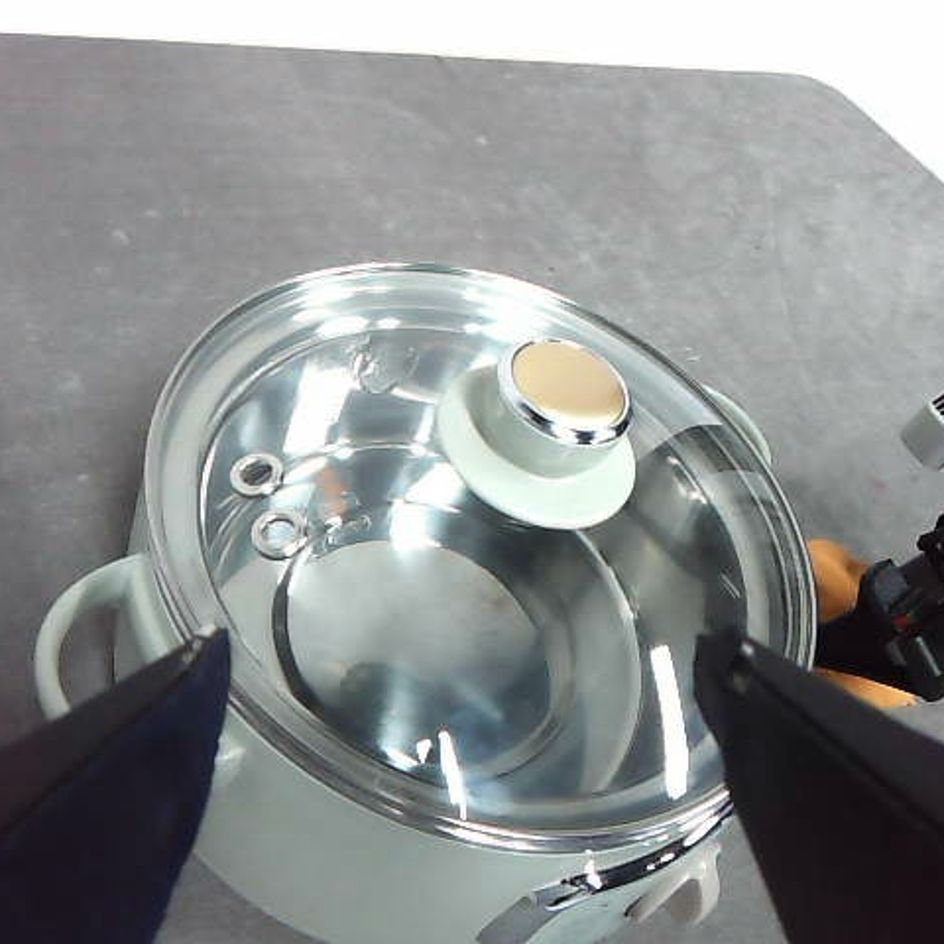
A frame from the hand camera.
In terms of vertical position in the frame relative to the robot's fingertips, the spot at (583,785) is further down.
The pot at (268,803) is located 15.2 centimeters from the end effector's fingertips.
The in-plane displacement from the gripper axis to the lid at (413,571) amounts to 2.2 centimeters left and 10.2 centimeters down.
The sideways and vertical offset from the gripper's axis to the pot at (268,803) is 5.6 centimeters left and 10.7 centimeters down.
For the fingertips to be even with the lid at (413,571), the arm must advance 22.9 centimeters.
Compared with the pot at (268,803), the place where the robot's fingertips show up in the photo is higher.
